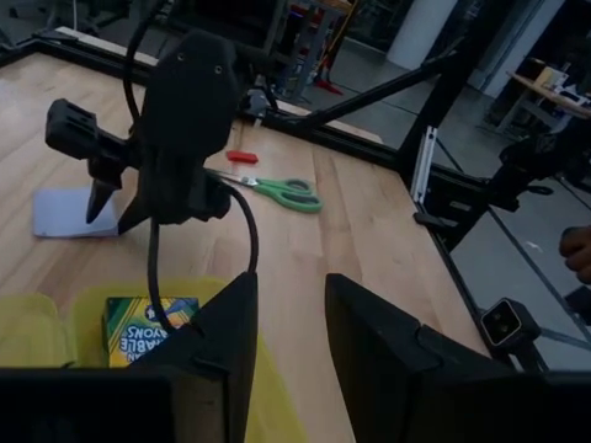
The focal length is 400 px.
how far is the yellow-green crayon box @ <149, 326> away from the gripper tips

8.3 inches

